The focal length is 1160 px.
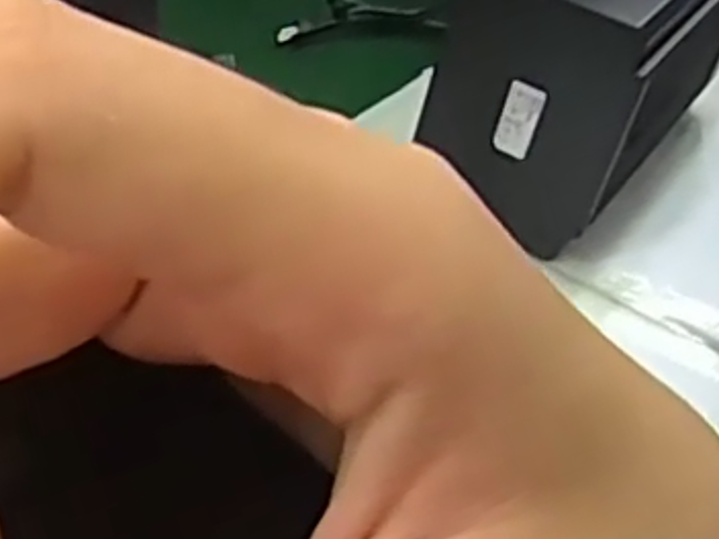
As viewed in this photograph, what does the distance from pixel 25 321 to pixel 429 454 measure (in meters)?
0.039

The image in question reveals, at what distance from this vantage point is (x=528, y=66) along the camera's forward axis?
79.9 cm

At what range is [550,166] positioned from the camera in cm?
82.1

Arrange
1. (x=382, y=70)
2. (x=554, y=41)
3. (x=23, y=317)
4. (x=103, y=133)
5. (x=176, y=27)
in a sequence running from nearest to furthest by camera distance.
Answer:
1. (x=103, y=133)
2. (x=23, y=317)
3. (x=554, y=41)
4. (x=382, y=70)
5. (x=176, y=27)

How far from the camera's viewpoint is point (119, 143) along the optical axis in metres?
0.084

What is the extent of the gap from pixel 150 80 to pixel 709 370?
753 millimetres

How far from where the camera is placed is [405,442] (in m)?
0.107

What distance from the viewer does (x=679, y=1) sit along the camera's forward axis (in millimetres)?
824

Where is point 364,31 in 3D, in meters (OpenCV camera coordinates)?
(0.005, -0.235, 1.143)

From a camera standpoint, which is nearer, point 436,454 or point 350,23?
point 436,454

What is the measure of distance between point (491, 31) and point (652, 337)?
0.776ft

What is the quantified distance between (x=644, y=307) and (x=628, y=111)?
0.144 meters

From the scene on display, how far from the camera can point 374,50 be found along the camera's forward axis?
1132 mm

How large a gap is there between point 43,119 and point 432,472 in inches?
2.03

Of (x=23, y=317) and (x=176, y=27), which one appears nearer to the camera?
(x=23, y=317)

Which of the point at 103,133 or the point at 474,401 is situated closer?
the point at 103,133

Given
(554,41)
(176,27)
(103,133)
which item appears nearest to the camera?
(103,133)

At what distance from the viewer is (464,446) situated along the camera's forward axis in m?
0.109

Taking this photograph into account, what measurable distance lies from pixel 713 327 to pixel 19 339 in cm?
77.9

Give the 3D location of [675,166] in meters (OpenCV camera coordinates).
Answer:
(0.272, -0.090, 1.021)

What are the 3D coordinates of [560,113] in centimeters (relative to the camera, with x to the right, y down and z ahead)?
(13.7, -10.7, 79.8)

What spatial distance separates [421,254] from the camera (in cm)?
9.9

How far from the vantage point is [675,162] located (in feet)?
3.363
